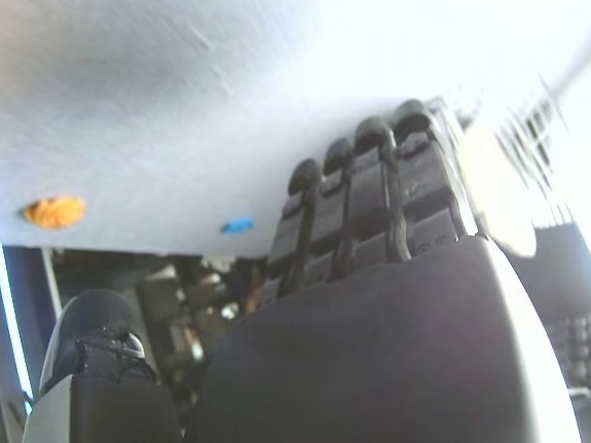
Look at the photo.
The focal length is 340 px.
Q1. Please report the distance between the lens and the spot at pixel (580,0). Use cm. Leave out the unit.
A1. 27.6

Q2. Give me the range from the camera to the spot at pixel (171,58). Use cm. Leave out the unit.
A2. 18.7

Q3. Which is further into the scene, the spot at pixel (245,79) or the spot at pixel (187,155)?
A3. spot at pixel (187,155)

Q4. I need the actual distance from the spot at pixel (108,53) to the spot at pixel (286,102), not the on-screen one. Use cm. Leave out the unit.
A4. 12.7

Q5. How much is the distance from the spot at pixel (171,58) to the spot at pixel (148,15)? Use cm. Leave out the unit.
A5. 2.9

